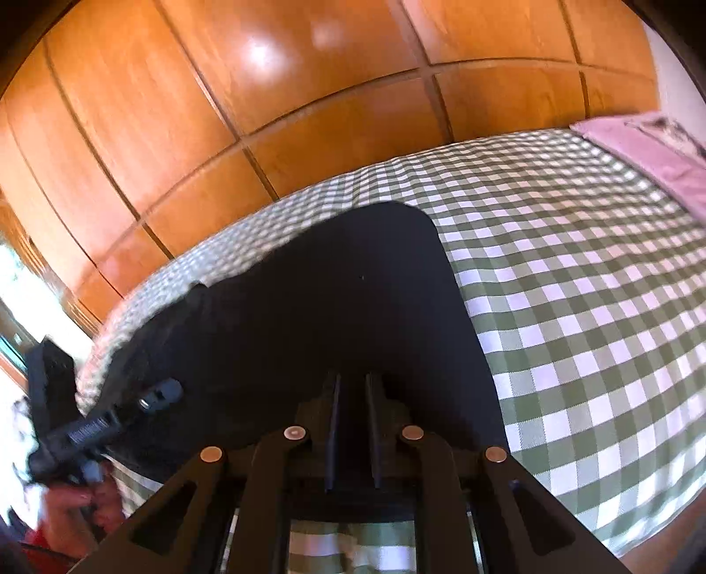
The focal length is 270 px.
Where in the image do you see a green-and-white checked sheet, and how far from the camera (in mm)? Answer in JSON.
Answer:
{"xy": [574, 309], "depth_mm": 129}

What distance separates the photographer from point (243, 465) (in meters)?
0.066

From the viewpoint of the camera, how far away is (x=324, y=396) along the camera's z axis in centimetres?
9.7

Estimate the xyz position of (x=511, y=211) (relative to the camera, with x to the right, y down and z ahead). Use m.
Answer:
(0.155, -0.092, 0.219)

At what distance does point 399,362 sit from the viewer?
12.9 centimetres

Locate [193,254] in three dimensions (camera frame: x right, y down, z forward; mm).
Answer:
(-363, -121, 547)

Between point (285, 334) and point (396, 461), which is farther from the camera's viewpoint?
point (285, 334)

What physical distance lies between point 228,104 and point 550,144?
57.8 cm

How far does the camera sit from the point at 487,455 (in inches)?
2.52

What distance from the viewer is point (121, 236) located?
58.2cm

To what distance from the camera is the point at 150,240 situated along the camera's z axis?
0.605m

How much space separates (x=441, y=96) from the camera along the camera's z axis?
0.369 meters

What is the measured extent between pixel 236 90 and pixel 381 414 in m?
0.562

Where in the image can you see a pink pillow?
(649, 155)

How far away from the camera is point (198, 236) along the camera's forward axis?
606 millimetres

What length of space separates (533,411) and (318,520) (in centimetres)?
12.1

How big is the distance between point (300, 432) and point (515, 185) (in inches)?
12.66

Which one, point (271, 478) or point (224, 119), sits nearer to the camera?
point (271, 478)

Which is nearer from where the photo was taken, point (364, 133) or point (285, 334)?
point (285, 334)
